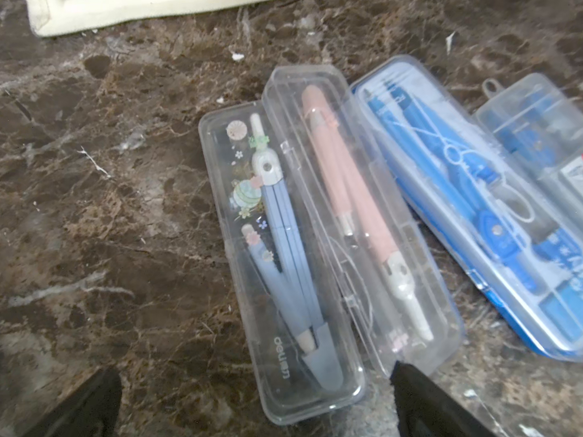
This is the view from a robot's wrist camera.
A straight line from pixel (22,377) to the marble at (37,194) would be 84 mm long.
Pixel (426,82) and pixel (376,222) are 83 mm apart.
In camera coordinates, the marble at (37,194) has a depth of 128 mm.
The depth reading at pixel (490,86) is 186 mm.
